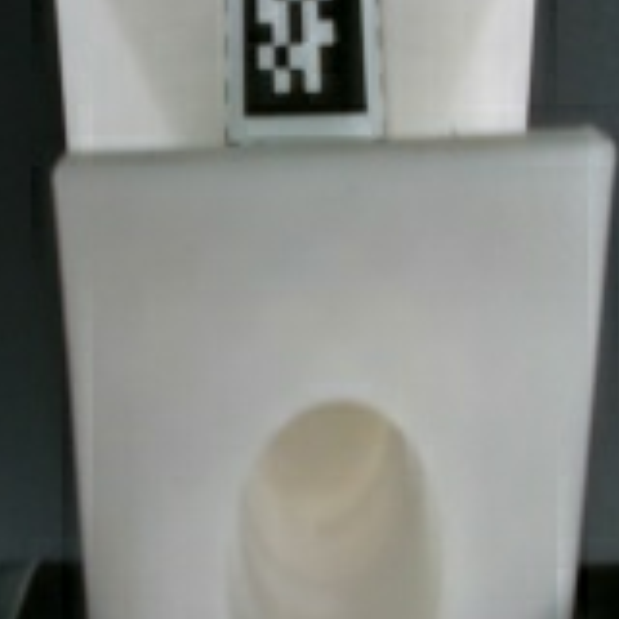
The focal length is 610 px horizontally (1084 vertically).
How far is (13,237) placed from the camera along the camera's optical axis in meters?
0.125

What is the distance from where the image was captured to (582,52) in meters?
0.129

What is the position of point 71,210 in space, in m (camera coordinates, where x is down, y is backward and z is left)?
(-0.005, -0.052, 0.021)

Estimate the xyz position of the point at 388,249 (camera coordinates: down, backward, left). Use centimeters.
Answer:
(-0.3, -5.5, -0.7)

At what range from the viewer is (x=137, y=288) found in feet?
0.178

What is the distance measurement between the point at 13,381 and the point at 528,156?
11.4 cm

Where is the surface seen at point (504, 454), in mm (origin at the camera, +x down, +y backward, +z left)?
(8, -60, -19)

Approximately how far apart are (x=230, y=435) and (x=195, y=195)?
0.044ft

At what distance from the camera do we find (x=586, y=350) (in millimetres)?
59

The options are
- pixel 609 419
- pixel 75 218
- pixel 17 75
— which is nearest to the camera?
pixel 75 218

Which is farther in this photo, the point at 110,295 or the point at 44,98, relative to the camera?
the point at 44,98

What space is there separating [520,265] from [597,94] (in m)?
0.088

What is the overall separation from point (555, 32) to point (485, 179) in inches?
3.34

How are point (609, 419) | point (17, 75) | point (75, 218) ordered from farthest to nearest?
point (609, 419)
point (17, 75)
point (75, 218)

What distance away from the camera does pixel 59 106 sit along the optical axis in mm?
121

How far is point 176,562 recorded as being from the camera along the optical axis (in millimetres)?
60

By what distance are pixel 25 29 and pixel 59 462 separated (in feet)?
0.176

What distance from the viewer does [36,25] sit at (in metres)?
0.118

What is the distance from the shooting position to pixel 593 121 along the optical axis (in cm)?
13.2

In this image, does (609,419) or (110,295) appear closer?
(110,295)

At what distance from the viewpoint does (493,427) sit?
60mm

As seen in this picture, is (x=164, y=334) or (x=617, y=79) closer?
(x=164, y=334)
